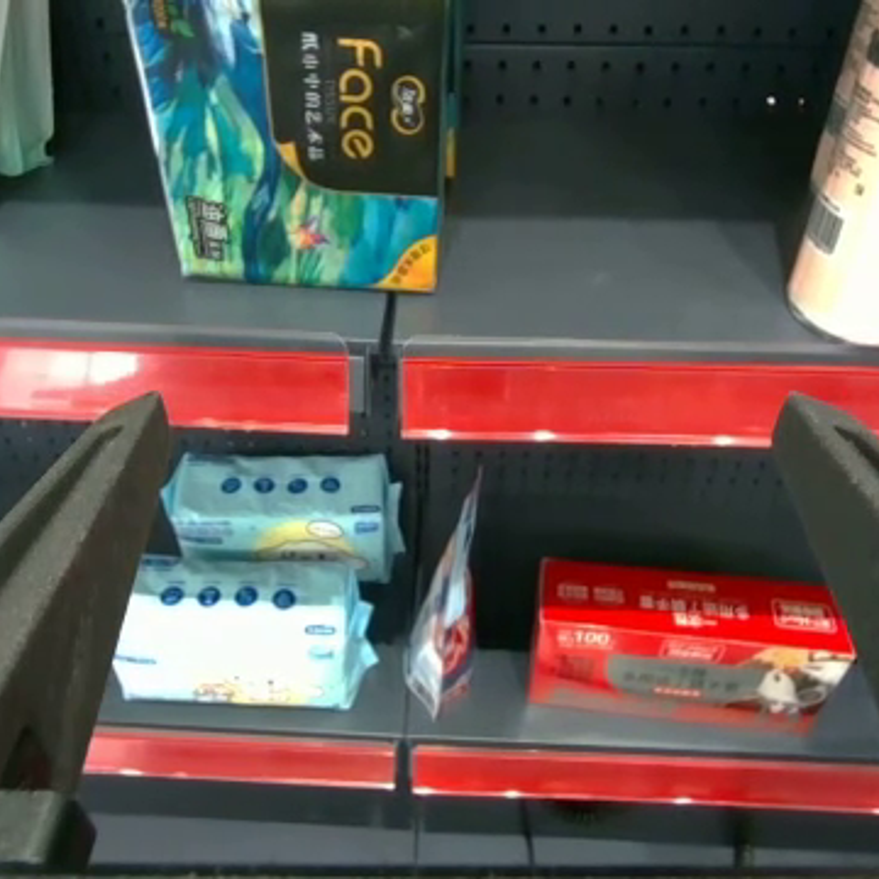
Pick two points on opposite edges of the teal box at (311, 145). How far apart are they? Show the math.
Real span ≈ 13.6 cm
Edge pixels: (157, 145), (445, 145)
Span in pixels = 445 - 157 = 288 px
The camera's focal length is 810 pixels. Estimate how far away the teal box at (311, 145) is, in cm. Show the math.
Distance from the camera = focal length × real span / span in pixels = 810 × 13.6 / 288 = 38.2 cm
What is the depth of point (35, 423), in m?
0.762
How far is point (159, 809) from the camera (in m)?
0.869
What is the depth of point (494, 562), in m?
0.808
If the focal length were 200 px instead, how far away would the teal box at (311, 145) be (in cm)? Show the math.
Distance from the camera = focal length × real span / span in pixels = 200 × 13.6 / 288 = 9.4 cm
